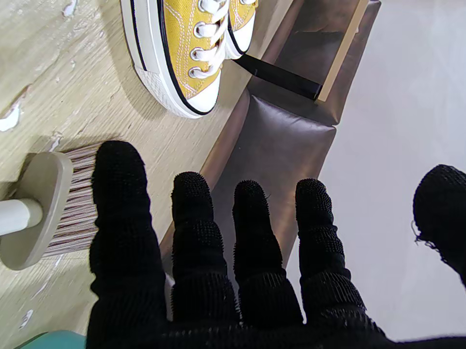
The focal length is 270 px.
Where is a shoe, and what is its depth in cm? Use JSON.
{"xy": [174, 28], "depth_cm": 18.6}
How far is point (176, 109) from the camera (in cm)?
25.0
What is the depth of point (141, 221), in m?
0.084
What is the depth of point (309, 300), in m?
0.091
